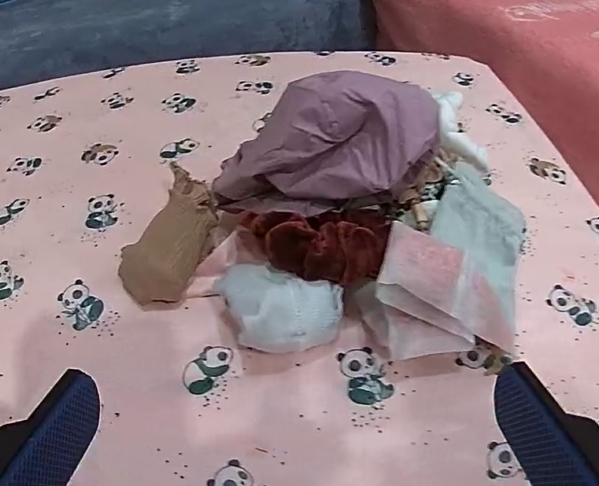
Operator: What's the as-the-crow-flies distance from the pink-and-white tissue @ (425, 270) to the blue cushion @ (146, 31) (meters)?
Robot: approx 0.551 meters
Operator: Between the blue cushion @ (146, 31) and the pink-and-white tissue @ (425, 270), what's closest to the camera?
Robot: That would be the pink-and-white tissue.
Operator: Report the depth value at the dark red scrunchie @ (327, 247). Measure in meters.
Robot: Around 0.230 meters.
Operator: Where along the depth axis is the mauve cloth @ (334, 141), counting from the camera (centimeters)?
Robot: 23.1 centimeters or so.
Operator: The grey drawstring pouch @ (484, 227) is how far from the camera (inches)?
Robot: The depth is 11.2 inches.
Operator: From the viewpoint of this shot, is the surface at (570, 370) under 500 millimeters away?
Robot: yes
